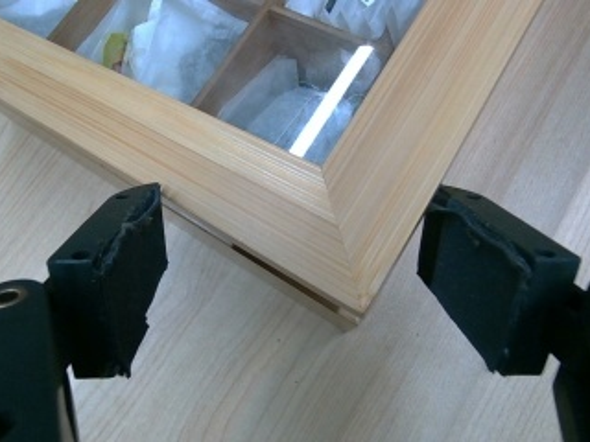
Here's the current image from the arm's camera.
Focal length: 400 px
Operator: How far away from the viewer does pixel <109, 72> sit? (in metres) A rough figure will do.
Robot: The depth is 0.11m.
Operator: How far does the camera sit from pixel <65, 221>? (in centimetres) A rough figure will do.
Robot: About 21cm from the camera.
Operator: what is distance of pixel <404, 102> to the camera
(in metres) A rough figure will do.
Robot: 0.10m.
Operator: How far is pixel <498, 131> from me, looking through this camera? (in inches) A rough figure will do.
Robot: I'd say 8in.
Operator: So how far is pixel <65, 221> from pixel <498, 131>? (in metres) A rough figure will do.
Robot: Around 0.23m, point to point.
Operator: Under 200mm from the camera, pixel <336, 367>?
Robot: Yes.
